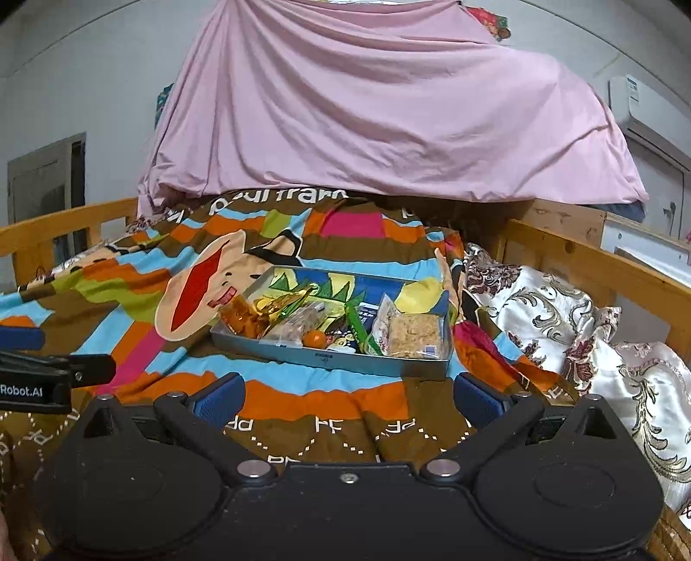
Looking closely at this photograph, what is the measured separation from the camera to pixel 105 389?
0.289m

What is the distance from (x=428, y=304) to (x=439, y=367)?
0.199 meters

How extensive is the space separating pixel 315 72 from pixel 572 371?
997 mm

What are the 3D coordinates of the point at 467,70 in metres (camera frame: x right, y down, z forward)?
(0.318, -0.610, 0.671)

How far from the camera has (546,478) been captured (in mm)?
46

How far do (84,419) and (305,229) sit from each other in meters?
0.702

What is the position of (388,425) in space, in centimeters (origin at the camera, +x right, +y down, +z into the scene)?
(4.0, 13.2, 31.3)

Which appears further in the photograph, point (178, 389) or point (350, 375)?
point (350, 375)

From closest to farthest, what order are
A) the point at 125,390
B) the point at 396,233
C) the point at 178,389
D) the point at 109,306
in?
the point at 125,390, the point at 178,389, the point at 109,306, the point at 396,233

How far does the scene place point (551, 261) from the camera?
1.907ft

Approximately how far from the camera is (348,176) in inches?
32.46

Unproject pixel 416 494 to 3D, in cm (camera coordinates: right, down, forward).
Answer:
(1.2, 3.5, 4.9)

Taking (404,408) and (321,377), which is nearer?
(404,408)

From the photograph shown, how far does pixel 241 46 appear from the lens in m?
0.864

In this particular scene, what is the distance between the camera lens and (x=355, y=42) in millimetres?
758

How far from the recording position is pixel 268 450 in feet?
0.914

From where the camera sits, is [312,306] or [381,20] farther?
[381,20]

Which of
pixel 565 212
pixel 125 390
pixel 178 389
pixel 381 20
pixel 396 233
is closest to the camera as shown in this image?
pixel 125 390

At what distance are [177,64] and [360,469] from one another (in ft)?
5.103

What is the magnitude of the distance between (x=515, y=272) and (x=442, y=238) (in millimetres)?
258

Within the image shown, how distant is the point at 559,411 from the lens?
0.246ft

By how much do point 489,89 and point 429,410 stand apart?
796 millimetres

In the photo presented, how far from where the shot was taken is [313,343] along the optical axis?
0.443 m
